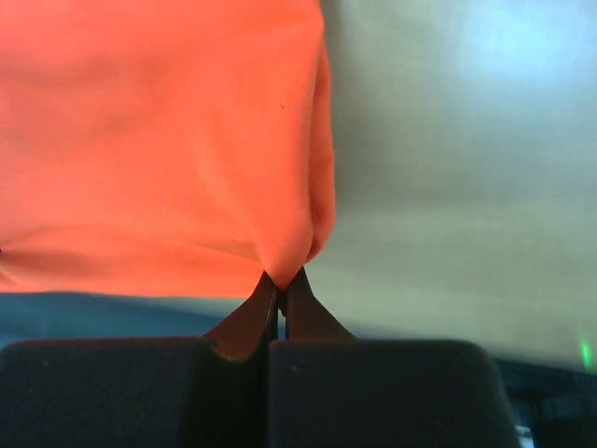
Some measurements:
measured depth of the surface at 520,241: 16.0 centimeters
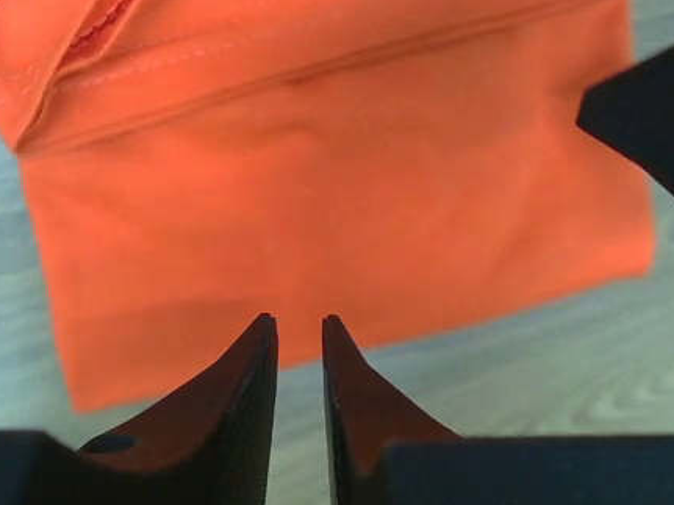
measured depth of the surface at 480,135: 20.4 centimeters
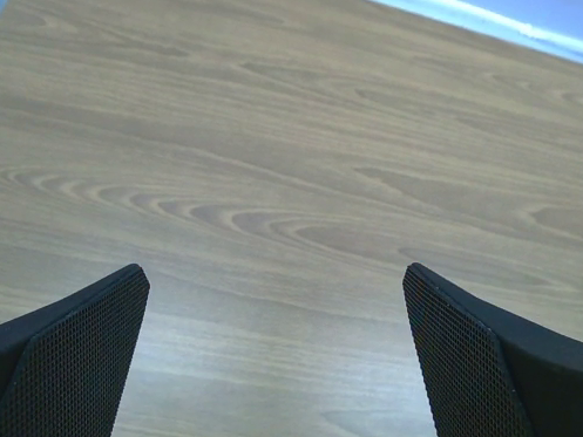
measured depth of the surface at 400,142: 46.8 centimeters
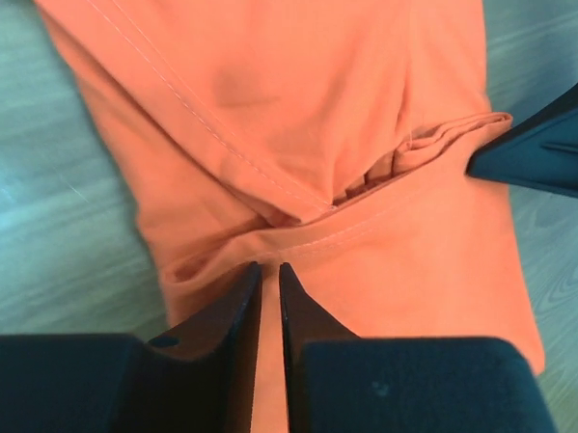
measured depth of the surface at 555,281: 29.6 centimeters
